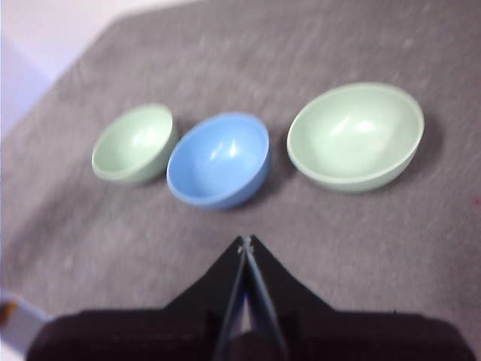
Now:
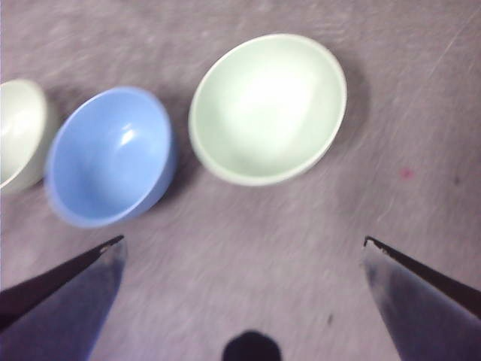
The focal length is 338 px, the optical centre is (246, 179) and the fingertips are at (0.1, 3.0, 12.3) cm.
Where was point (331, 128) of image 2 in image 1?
[409, 149]
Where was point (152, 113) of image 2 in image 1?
[256, 133]
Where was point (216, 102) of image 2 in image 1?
[309, 130]
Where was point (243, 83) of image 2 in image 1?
[332, 119]
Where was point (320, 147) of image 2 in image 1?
[398, 161]
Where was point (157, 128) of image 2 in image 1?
[257, 143]
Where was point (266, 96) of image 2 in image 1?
[350, 131]
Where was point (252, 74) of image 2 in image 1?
[341, 112]
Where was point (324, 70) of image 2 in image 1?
[404, 112]
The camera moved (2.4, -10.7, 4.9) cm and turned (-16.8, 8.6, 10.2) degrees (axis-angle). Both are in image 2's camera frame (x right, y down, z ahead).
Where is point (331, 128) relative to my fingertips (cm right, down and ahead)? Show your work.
Match in image 1: (409, 149)
Lens distortion: small
Corrected for the turn = (409, 149) rotated by (16.8, -8.6, -10.2) degrees = (344, 23)
Parallax in y = 23 − 128 = -105 px
Pixels from centre = 23 − 179 = -156 px
Depth = (focal length × move down − pixels from centre × move ahead) ÷ parallax = (338 × (-10.7) − (-156) × 4.9) ÷ (-105) = (-3616.6 − (-764.4)) ÷ (-105) = -2852.2 ÷ (-105) = 27.2 cm
Right of the camera = (x − centre x) × depth ÷ focal length = (331 − 246) × 27.2 ÷ 338 = 6.8 cm
Down from the camera = (y − centre y) × depth ÷ focal length = (128 − 179) × 27.2 ÷ 338 = -4.1 cm
Offset = (right, down, depth) − fingertips = (6.8, -4.1, 27.2) − (0.1, 3.0, 12.3) = (6.7, -7.1, 14.9) cm
Between the fingers? no
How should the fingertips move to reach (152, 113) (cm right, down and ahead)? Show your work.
Match in image 1: (256, 133)
Lens distortion: small
Corrected for the turn = (256, 133) rotated by (16.8, -8.6, -10.2) degrees = (185, 28)
Parallax in y = 28 − 113 = -85 px
Pixels from centre = 28 − 179 = -151 px
Depth = (focal length × move down − pixels from centre × move ahead) ÷ parallax = (338 × (-10.7) − (-151) × 4.9) ÷ (-85) = (-3616.6 − (-739.9)) ÷ (-85) = -2876.7 ÷ (-85) = 33.8 cm
Right of the camera = (x − centre x) × depth ÷ focal length = (152 − 246) × 33.8 ÷ 338 = -9.4 cm
Down from the camera = (y − centre y) × depth ÷ focal length = (113 − 179) × 33.8 ÷ 338 = -6.6 cm
Offset = (right, down, depth) − fingertips = (-9.4, -6.6, 33.8) − (0.1, 3.0, 12.3) = (-9.5, -9.6, 21.5) cm
Between the fingers? no
